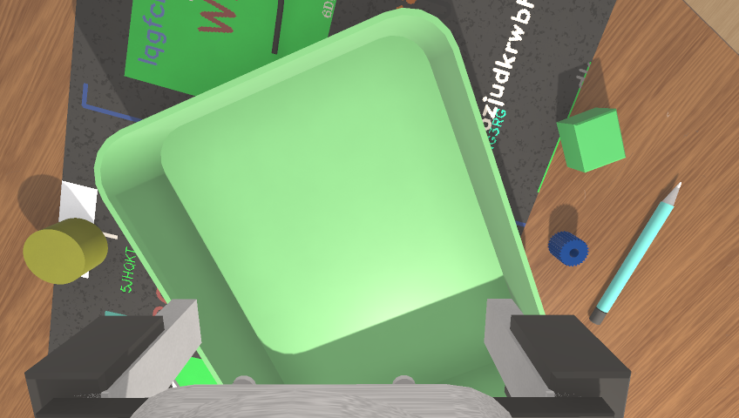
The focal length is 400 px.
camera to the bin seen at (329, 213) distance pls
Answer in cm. 30.4 cm
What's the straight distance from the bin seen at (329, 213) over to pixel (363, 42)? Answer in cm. 12.4 cm
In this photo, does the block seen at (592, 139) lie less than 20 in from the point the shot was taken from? Yep
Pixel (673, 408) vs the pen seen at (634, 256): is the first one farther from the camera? Yep
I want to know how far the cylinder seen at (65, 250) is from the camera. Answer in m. 0.280 m
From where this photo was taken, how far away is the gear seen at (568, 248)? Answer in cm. 30.1 cm
